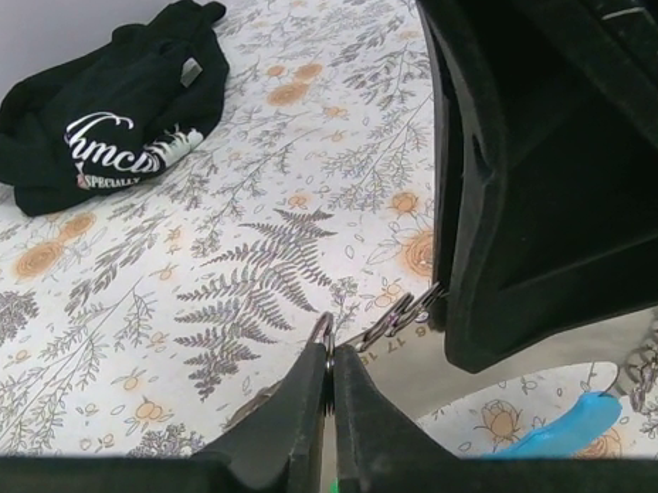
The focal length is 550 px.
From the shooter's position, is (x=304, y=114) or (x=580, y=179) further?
(x=304, y=114)

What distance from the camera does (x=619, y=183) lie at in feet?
0.355

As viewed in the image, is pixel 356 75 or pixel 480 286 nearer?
pixel 480 286

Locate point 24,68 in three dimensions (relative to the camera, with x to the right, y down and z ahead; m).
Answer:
(-0.318, -0.185, 0.594)

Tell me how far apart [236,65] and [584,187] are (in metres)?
0.548

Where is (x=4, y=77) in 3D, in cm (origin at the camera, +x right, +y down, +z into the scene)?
(-33.2, -17.3, 58.1)

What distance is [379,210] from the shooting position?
37.9cm

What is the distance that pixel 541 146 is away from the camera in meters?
0.098

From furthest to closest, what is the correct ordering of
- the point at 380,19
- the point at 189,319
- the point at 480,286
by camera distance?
the point at 380,19 > the point at 189,319 > the point at 480,286

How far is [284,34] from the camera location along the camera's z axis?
63.1cm

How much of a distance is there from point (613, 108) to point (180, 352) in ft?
0.945

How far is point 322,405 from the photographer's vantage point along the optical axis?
0.109 meters

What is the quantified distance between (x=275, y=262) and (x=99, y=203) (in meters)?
0.197

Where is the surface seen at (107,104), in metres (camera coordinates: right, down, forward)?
(-0.181, -0.116, 0.463)

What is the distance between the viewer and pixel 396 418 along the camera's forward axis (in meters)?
0.093

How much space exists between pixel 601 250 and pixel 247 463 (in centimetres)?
8.7

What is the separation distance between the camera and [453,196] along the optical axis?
0.140 metres

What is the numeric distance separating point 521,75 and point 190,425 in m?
0.261

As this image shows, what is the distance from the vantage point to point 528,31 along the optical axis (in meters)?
0.080

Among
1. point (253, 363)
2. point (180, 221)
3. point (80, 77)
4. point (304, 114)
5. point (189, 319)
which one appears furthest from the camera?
point (80, 77)

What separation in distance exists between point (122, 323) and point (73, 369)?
4.1 centimetres

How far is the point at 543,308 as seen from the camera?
13.6cm

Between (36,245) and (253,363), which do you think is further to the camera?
(36,245)
